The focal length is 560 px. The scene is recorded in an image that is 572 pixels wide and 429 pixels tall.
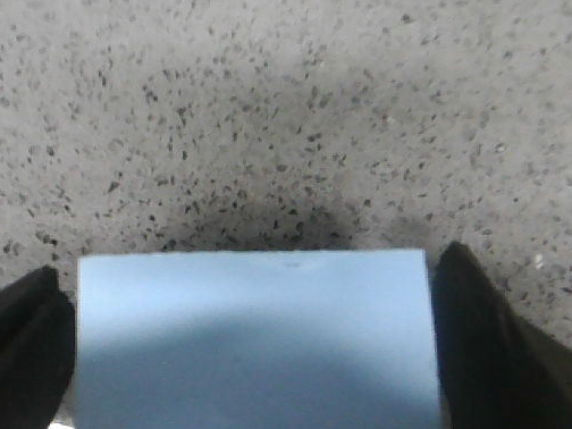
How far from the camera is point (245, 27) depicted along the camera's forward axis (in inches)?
6.40

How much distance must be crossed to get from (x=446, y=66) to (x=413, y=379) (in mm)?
104

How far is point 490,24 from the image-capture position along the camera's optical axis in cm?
16.7

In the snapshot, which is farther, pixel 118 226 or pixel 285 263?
pixel 118 226

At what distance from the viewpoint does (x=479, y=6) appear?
0.550 ft

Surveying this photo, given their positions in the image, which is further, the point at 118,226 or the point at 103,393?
the point at 118,226

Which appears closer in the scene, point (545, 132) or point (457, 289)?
point (457, 289)

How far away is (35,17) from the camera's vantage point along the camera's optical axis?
0.160 m

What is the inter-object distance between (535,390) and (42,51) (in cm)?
14.9

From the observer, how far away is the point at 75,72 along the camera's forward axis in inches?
6.20

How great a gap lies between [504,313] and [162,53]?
0.387 feet

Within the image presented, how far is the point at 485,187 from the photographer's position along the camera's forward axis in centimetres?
15.9

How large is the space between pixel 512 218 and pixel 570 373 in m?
0.089

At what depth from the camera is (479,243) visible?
15.6 centimetres

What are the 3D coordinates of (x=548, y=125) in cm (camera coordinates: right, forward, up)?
(7.5, 16.3, 2.6)

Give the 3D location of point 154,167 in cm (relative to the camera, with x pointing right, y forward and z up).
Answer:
(-3.7, 15.4, 1.3)

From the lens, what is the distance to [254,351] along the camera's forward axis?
0.091 meters

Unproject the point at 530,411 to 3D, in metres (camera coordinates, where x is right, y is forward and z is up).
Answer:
(0.033, 0.078, -0.026)

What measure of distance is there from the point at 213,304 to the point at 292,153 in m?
0.074

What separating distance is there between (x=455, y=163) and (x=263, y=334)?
92 mm

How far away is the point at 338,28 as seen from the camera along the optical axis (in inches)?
6.46
